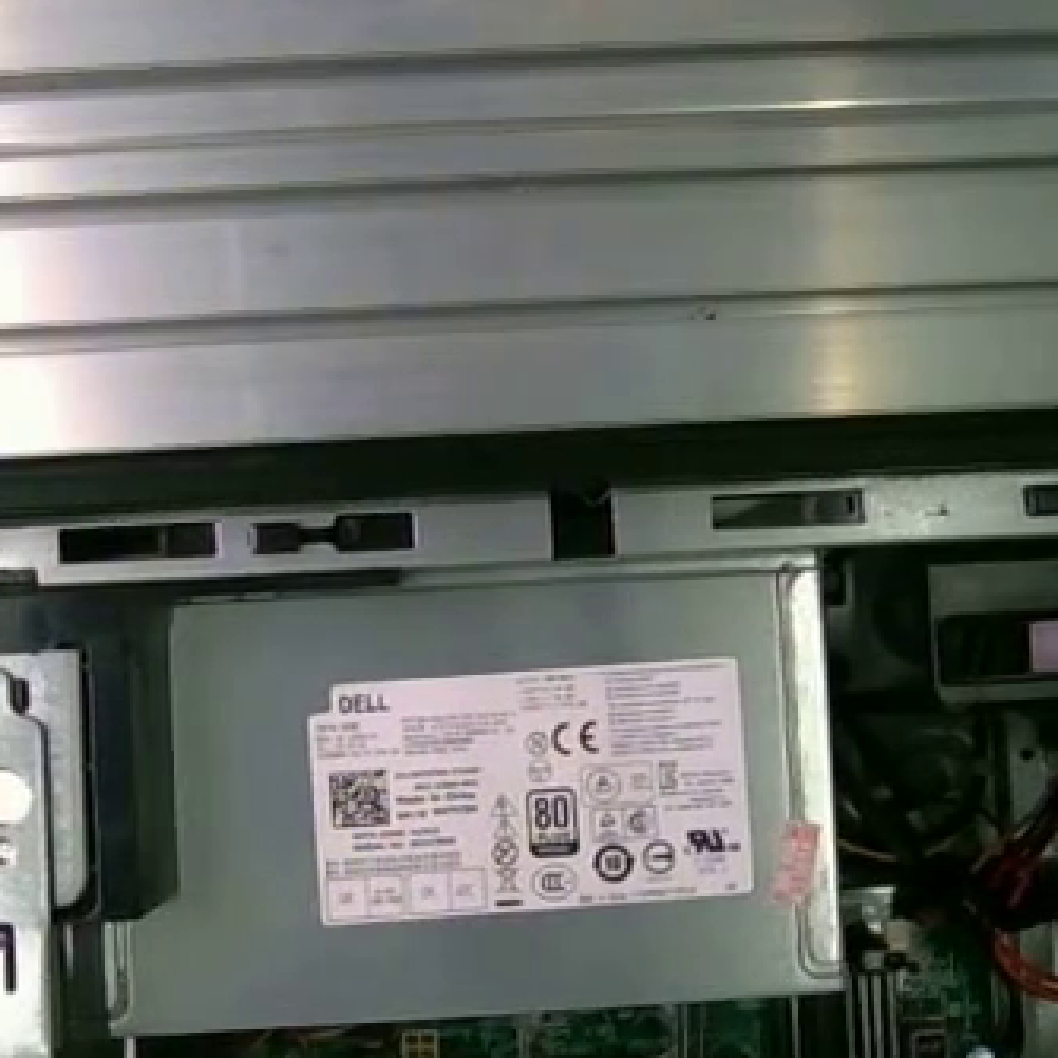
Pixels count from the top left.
Looking at this picture, how long is the grey box seen at column 242, row 955 (inches)? Just the number. Answer: 4.5
With the gripper opened to 2 in, will the grey box seen at column 242, row 955 fit between the fingers? Answer: Nope.
Report the depth value at the grey box seen at column 242, row 955. Use inches. Just the number. Answer: 8.7
